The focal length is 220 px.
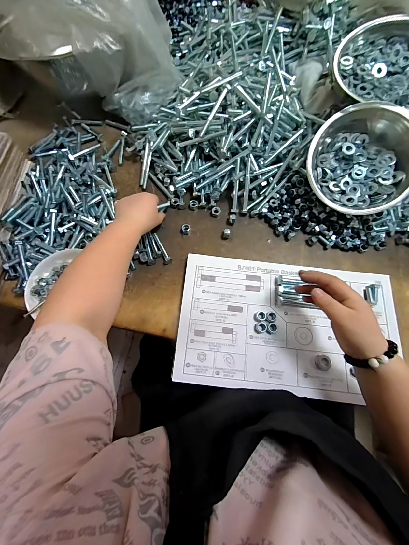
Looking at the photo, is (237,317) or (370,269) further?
(370,269)

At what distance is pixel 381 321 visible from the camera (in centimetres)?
39.2

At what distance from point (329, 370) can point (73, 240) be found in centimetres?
52.0

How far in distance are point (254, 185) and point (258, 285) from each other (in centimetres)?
22.0

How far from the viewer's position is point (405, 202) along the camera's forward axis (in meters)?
0.440

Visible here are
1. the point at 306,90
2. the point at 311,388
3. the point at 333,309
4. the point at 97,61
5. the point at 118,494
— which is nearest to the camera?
the point at 118,494

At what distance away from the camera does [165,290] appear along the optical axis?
1.372 feet

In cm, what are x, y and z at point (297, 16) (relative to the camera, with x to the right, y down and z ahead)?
(20.5, -56.8, 48.8)

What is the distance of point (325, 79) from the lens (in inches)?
18.86

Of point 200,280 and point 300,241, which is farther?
point 300,241

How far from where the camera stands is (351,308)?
10.72 inches

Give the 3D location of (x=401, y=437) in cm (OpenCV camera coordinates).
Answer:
(22.8, 19.0, 25.5)

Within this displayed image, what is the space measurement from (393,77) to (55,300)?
70.6 centimetres

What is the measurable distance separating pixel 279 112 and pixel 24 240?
0.555 metres

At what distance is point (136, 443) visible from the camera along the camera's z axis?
0.772 ft

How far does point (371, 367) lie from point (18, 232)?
612mm

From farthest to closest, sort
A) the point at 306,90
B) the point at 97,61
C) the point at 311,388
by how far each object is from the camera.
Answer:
1. the point at 306,90
2. the point at 97,61
3. the point at 311,388

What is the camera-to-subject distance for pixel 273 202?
0.454 m

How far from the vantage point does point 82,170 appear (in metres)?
0.474

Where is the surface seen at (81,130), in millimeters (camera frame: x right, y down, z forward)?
(-303, -352, 544)

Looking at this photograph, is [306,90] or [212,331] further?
[306,90]

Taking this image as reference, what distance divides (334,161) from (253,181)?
0.158 meters

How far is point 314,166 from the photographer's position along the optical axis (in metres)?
0.424
